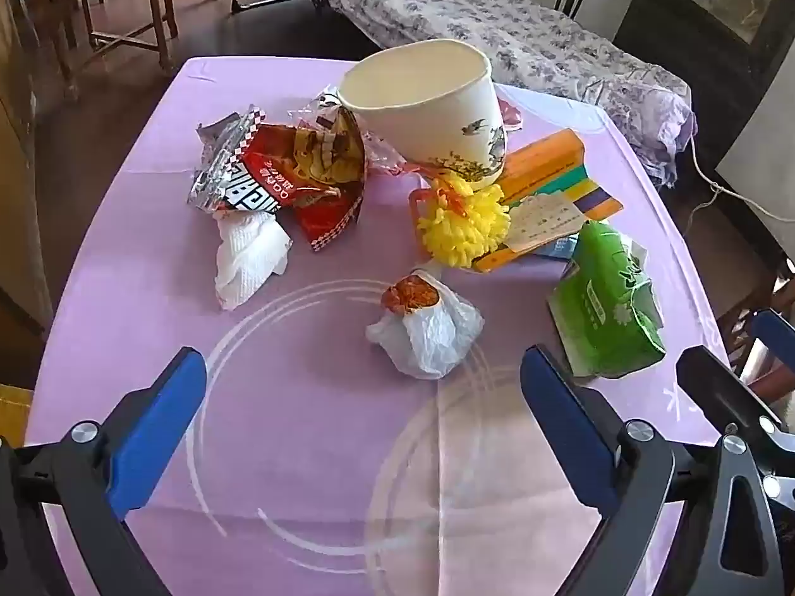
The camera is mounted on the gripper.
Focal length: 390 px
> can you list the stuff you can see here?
there's a snack wrapper, a crumpled tissue, a cream tub, a fluffy yellow thing, a small white plastic bag, a green packet and an orange striped piece of packaging.
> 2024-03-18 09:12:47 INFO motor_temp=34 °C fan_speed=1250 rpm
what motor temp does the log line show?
34 °C
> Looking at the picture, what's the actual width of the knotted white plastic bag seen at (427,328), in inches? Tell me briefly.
Close to 2.0 in.
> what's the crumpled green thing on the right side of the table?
a crumpled green packet
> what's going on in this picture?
gripper jaws with blue pads are in front of a table with a light purple and pink cloth, cluttered with wrappers, bags and other odds and ends.
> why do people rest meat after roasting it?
resting helps the meat hold on to its juices when you cut it.
